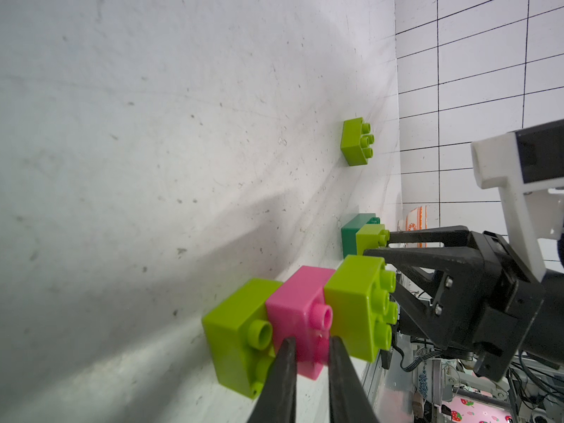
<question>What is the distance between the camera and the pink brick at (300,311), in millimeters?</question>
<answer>87</answer>
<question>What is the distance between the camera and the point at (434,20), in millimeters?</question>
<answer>534</answer>
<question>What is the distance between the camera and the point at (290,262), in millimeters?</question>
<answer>148</answer>
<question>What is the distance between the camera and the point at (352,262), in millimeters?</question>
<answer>114</answer>
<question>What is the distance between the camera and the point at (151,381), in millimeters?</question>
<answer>80</answer>
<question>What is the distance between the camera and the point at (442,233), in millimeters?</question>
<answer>193</answer>
